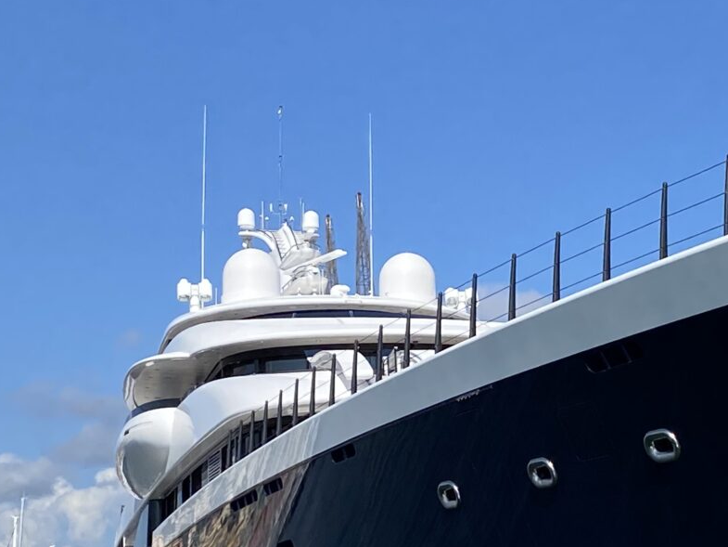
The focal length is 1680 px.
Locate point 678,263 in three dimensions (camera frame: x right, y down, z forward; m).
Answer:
(2.55, -0.08, 13.54)

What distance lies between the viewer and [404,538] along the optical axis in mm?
16145

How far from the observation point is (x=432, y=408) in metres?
15.6

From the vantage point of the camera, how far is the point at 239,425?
22938 mm

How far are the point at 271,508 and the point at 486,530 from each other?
485cm

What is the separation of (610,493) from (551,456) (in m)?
0.69

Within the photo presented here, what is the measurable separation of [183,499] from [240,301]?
330cm

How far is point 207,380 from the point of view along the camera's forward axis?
87.8 ft

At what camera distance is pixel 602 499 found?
46.0 ft

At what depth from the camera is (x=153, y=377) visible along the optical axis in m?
27.2

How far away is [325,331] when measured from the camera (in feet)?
79.7

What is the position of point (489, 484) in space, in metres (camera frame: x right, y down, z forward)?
(1.13, 1.91, 15.05)

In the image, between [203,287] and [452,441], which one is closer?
[452,441]

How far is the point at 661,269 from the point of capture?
13678 millimetres

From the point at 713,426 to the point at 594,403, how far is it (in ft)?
3.84

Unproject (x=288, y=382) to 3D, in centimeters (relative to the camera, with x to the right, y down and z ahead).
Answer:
(-107, 156, 2402)

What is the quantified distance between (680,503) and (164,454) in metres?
13.5

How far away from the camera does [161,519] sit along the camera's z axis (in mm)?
27639

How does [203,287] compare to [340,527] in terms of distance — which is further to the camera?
[203,287]

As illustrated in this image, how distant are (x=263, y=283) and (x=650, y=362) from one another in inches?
641
